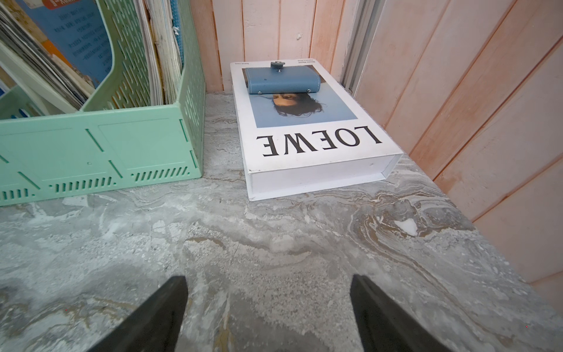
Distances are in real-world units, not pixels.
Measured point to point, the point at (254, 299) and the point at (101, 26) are 35 cm apart.
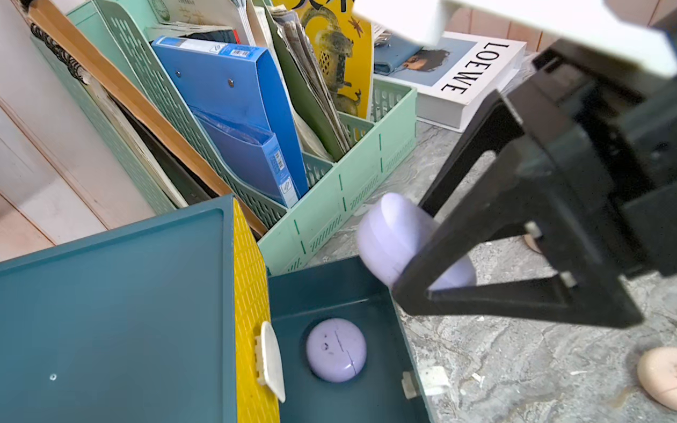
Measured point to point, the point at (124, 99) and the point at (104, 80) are 2 cm apart.
